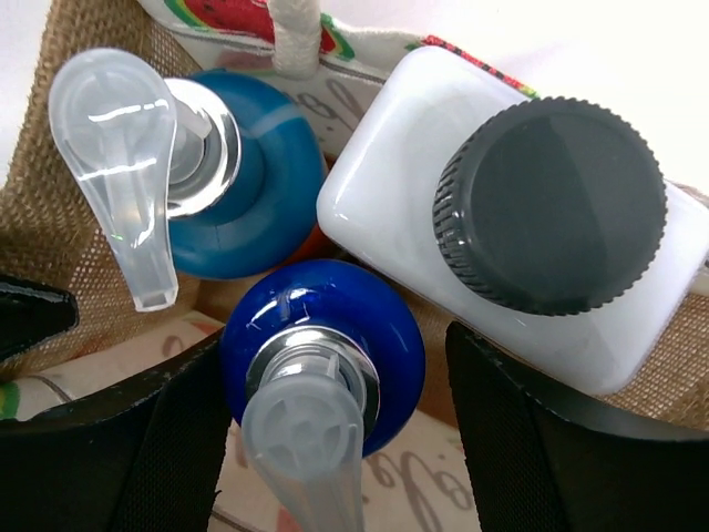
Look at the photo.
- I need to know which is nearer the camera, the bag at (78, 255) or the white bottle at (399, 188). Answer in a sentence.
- Of the two, the bag at (78, 255) and the white bottle at (399, 188), the one nearest the camera is the white bottle.
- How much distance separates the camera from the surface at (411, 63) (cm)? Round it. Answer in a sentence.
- The z-distance from the camera to the surface at (411, 63) is 9 cm.
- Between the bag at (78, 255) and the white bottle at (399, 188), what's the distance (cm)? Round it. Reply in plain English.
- Straight-line distance, the bag at (78, 255) to the white bottle at (399, 188): 10 cm.
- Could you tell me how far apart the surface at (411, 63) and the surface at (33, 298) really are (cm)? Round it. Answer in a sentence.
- distance from the surface at (411, 63) to the surface at (33, 298) is roughly 11 cm
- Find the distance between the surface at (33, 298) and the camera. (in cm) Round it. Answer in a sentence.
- Looking through the camera, the surface at (33, 298) is about 11 cm away.
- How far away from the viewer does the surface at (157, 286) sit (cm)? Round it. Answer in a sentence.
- From the lens, the surface at (157, 286) is about 7 cm away.
